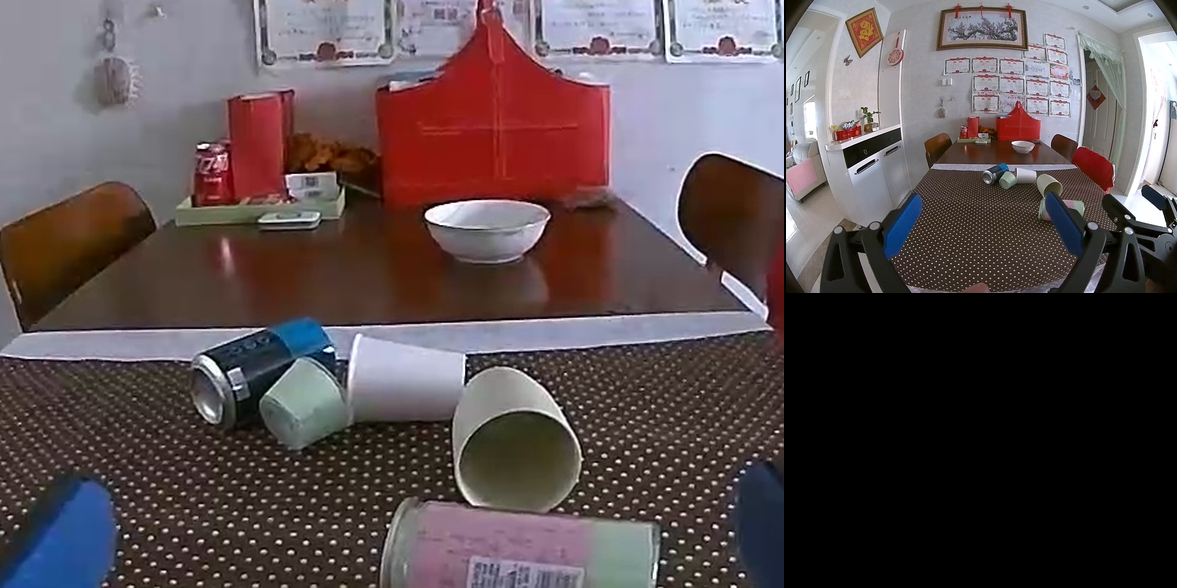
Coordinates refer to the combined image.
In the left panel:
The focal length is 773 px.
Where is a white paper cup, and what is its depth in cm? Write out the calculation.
Pixel: (407, 379)
Endpoints: (407, 344), (407, 422)
Span in pixels = 422 − 344 = 78 px
Actual span ≈ 6.1 cm
Distance = focal length × actual span ÷ span in pixels = 773 × 6.1 ÷ 78 = 60.5 cm
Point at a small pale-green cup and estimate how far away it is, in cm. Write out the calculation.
Pixel: (304, 404)
Endpoints: (275, 440), (338, 377)
Span in pixels = √((338 − 275)² + (440 − 377)²) = 89 px
Actual span ≈ 7.0 cm
Distance = focal length × actual span ÷ span in pixels = 773 × 7.0 ÷ 89 = 60.8 cm
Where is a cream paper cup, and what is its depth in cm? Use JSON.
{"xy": [513, 441], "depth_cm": 53.4}
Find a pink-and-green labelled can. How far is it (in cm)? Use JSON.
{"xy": [523, 573], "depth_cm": 35.3}
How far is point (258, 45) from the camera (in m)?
1.530
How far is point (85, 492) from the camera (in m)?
0.105
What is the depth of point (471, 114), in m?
1.363
